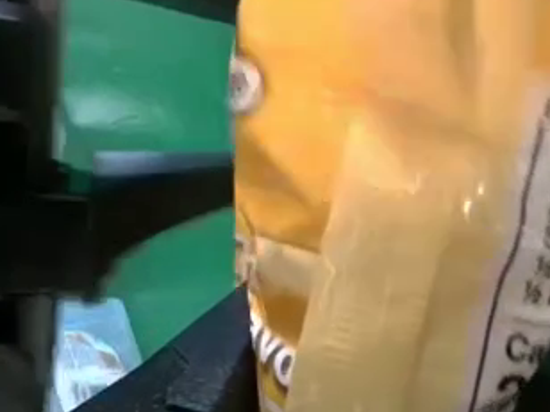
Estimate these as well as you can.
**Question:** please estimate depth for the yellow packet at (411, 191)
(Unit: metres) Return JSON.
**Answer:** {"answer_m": 0.060}

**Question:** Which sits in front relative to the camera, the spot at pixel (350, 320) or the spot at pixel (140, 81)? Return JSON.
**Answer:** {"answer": "spot at pixel (350, 320)"}

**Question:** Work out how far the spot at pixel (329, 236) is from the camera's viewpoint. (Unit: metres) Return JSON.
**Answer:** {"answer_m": 0.063}

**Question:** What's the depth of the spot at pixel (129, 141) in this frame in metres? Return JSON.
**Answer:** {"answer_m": 0.362}

